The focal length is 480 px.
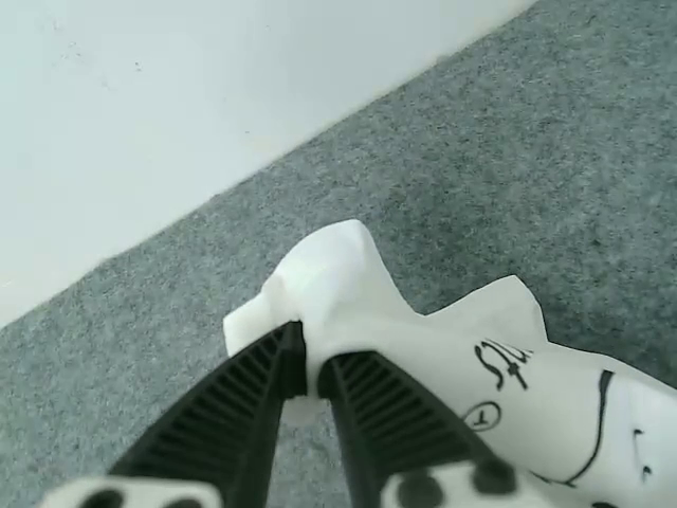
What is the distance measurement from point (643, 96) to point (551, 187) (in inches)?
3.57

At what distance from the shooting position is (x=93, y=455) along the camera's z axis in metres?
0.34

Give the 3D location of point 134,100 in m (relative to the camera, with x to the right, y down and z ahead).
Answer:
(-0.126, -0.097, 0.300)

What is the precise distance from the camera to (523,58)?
361mm

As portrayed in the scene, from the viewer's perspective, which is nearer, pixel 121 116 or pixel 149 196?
pixel 121 116

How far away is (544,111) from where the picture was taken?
0.34 metres

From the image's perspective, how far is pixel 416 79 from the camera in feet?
1.25

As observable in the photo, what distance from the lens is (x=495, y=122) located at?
34.8 centimetres

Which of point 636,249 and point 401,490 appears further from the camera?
point 636,249

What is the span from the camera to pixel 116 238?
15.19 inches

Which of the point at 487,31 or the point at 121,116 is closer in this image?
the point at 121,116

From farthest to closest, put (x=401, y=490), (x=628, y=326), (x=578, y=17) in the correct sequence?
1. (x=578, y=17)
2. (x=628, y=326)
3. (x=401, y=490)

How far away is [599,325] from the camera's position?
0.28 meters

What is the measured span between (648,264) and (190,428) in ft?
0.95

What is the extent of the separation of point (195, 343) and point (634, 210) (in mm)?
307

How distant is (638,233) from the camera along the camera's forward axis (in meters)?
0.29

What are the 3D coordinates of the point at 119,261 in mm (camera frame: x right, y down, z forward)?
(-180, 5, 395)

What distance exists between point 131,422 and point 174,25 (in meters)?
0.26

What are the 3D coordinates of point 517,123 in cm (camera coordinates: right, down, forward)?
(13.0, -9.5, 34.3)

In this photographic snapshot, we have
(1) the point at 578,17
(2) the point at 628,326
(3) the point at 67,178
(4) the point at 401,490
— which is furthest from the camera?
(1) the point at 578,17

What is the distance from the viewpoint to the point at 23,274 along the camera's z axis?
37.1 cm

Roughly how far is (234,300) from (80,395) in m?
0.14

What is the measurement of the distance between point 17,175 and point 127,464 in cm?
29.4
